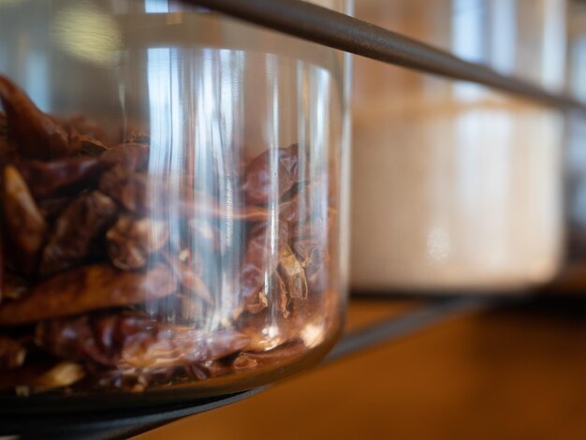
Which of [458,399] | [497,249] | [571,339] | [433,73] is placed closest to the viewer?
[433,73]

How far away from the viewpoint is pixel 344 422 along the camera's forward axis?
0.41 metres

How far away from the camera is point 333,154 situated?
0.66 ft

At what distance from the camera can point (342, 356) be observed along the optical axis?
273 mm

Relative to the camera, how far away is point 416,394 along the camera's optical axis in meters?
0.45

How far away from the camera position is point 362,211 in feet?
1.21

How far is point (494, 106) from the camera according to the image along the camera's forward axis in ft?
1.19

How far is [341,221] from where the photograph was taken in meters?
0.21

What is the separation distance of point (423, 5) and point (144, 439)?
0.27 m

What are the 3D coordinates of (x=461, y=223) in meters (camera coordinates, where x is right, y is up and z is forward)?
(0.09, 0.00, 0.36)

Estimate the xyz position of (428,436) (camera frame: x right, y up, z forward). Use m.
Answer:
(0.08, -0.13, 0.39)

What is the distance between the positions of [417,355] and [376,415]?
11cm

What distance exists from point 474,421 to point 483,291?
0.10 metres

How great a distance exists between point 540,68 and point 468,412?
0.72 ft

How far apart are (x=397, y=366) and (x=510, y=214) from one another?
0.18 meters

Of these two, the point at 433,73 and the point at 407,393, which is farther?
the point at 407,393

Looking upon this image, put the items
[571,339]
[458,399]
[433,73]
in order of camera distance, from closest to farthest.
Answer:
[433,73]
[458,399]
[571,339]

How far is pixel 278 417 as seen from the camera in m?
0.41

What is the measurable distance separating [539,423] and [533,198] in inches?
5.4

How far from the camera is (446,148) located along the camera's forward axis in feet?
1.18

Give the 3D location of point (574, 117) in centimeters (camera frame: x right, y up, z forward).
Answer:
(17, 6, 40)

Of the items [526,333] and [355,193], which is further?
[526,333]

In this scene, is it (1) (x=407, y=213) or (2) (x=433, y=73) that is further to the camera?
(1) (x=407, y=213)
